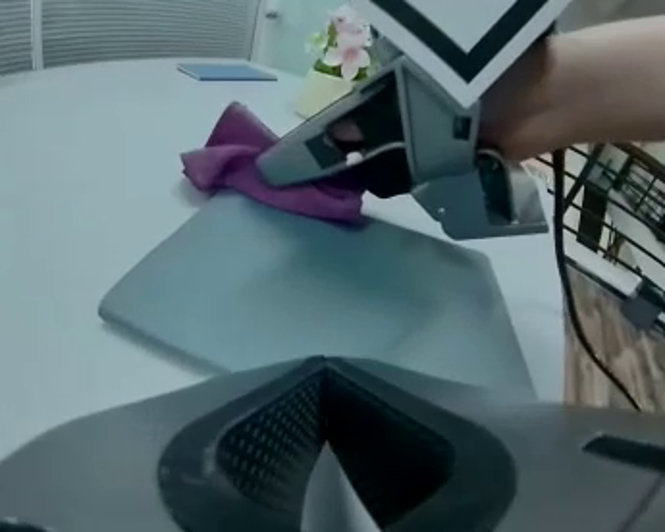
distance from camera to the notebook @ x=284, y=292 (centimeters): 15.5
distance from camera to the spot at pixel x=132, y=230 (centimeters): 16.5
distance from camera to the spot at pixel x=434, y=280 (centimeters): 19.2
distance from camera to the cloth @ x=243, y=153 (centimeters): 18.4
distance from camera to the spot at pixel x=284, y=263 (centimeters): 16.9
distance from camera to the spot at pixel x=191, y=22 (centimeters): 97.3
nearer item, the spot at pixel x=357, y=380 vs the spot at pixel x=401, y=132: spot at pixel x=357, y=380
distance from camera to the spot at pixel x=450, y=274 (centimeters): 20.0
